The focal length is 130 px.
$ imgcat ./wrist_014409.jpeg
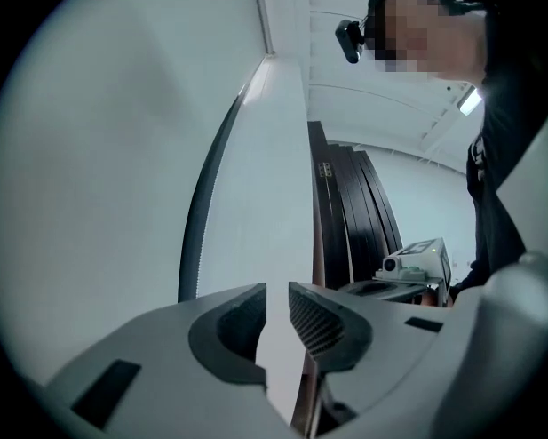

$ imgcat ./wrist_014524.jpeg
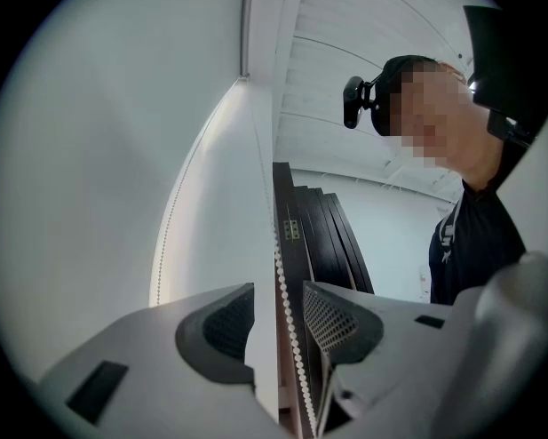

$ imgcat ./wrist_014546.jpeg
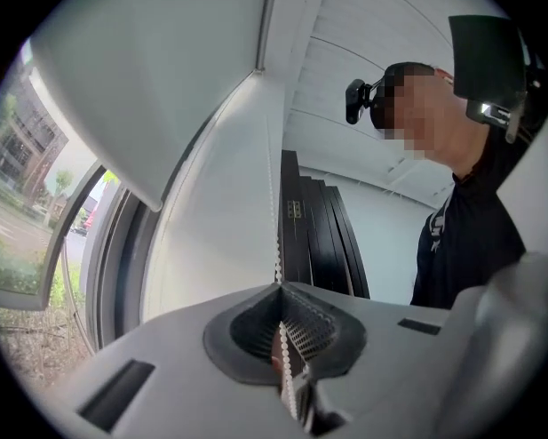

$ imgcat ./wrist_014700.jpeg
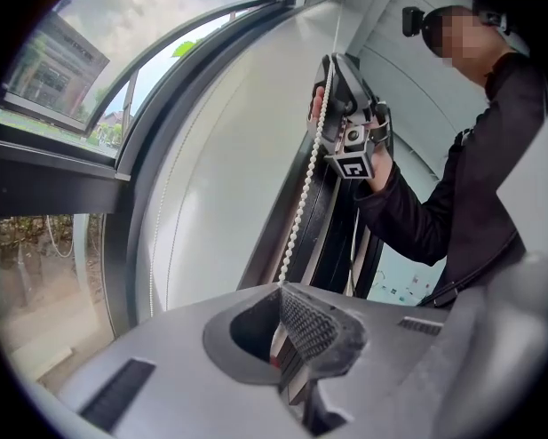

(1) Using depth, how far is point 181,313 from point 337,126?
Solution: 262 mm
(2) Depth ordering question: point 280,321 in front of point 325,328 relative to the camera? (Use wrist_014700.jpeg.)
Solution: No
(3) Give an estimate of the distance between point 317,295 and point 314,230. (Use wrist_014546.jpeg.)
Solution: 398 mm
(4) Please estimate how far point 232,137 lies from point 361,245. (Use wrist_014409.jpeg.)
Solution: 553 mm
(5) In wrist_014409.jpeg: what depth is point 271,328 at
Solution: 226 mm
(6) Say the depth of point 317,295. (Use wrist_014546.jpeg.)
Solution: 84 mm
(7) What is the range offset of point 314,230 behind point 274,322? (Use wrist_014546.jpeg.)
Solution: 372 mm
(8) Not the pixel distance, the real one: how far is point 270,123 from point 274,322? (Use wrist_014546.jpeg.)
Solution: 519 mm
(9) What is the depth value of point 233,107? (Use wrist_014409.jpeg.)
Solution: 384 mm
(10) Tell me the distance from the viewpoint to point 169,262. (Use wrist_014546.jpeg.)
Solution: 203 mm
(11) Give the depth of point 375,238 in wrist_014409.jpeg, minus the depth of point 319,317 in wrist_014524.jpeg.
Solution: 332 mm
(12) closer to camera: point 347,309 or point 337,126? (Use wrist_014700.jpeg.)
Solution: Point 347,309
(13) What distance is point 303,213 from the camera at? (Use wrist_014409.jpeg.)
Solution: 287 mm
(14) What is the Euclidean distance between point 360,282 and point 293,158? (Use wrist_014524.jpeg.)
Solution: 1585 mm
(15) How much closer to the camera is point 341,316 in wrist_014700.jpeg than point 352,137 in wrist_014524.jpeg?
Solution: 1271 mm
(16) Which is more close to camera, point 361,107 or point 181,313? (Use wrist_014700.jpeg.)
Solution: Point 181,313
